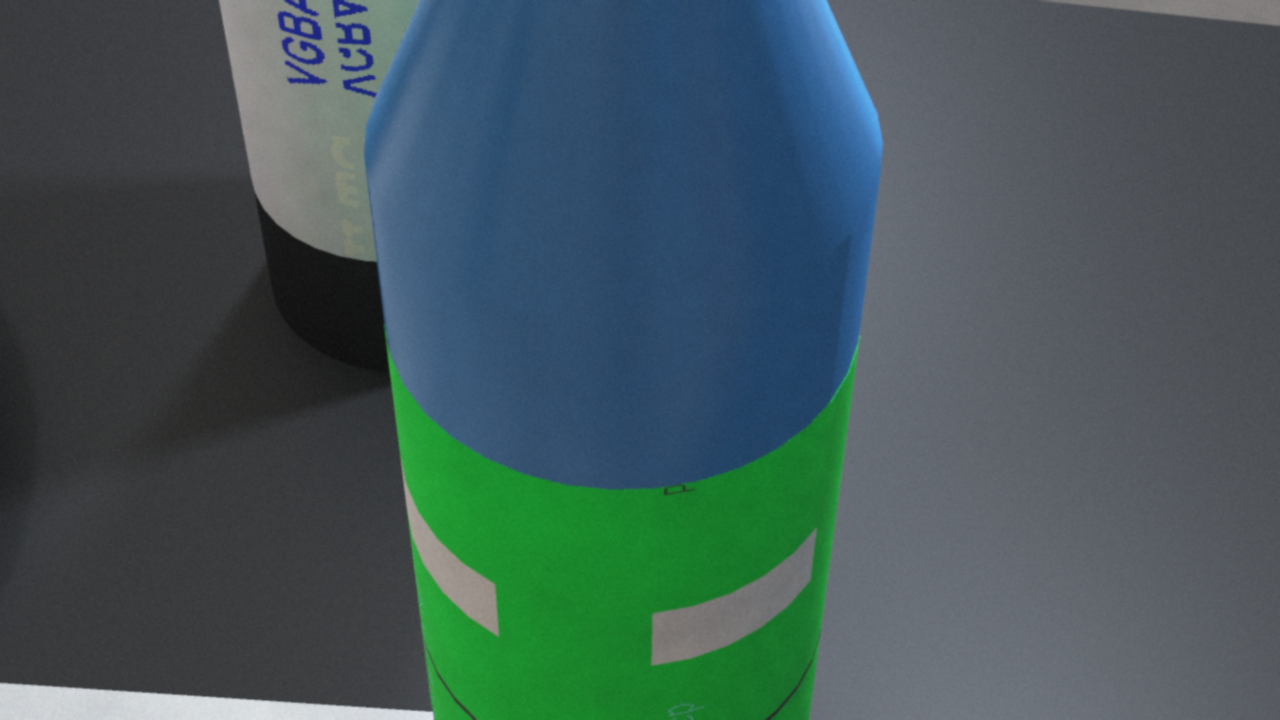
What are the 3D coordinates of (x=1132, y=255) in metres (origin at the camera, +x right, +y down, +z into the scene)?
(0.133, -0.028, 0.546)

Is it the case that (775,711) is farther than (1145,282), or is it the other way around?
(1145,282)

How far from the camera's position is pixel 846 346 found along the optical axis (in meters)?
0.306

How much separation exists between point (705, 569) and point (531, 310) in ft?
0.211

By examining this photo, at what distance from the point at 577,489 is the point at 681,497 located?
0.051 ft

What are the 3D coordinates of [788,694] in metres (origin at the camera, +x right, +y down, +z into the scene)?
(0.027, 0.061, 0.367)

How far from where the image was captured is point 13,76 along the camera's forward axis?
59.2 cm

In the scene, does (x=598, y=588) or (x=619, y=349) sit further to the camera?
(x=598, y=588)

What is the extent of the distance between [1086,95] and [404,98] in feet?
1.160

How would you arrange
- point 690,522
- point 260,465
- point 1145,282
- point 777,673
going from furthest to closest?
1. point 1145,282
2. point 260,465
3. point 777,673
4. point 690,522

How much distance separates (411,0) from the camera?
1.409ft

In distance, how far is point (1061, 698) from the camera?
45.2 cm

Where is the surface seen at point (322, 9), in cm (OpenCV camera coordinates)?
(-6.8, -7.5, 43.0)

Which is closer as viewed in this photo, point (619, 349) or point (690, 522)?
point (619, 349)

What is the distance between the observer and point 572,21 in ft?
0.837

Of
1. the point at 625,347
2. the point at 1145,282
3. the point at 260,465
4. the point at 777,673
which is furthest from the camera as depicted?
the point at 1145,282

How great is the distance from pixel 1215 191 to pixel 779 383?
0.310m

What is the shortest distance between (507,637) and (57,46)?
0.336 meters

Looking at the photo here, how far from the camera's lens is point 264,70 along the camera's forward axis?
0.453 meters

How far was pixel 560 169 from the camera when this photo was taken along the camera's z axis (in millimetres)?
263

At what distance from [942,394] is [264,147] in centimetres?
17.9

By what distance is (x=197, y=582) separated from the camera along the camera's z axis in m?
0.471

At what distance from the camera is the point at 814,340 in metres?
0.292
